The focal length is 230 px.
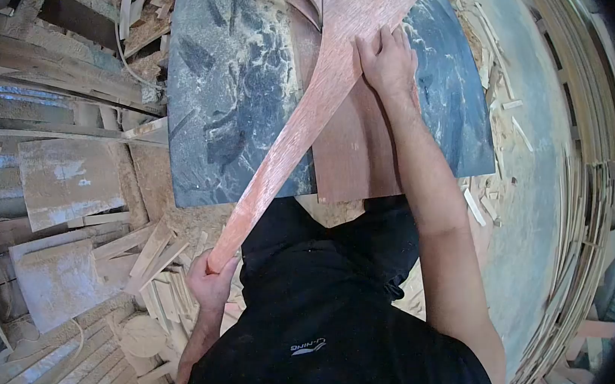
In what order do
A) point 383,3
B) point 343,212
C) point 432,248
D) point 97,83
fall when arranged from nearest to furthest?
1. point 432,248
2. point 383,3
3. point 97,83
4. point 343,212

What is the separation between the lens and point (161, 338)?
1.116 metres

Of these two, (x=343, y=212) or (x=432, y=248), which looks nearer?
(x=432, y=248)

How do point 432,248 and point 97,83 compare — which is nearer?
point 432,248

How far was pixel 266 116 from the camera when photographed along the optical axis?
1.325 feet

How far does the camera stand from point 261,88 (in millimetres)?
398

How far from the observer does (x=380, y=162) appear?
0.389m

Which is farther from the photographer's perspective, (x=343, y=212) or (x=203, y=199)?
(x=343, y=212)

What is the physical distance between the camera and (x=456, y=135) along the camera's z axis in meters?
0.385

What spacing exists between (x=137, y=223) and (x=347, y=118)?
4.218 ft

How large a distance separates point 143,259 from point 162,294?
23.4 cm

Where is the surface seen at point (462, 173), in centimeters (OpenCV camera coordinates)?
(31.1, -3.6, 38.8)

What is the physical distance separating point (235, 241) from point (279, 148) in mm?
178

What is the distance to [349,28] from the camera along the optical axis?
0.345m

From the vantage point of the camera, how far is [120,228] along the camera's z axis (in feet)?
3.306

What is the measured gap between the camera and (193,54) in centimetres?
39.3

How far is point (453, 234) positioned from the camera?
271 millimetres

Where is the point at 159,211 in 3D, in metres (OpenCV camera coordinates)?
(-0.816, 0.110, 1.100)

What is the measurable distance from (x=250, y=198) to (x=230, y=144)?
11.3cm

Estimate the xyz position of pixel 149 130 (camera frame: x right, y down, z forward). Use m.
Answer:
(-0.431, -0.171, 0.516)

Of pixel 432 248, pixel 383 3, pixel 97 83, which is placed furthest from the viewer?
pixel 97 83

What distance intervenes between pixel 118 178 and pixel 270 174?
118.2 centimetres

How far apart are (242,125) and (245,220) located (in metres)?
0.174
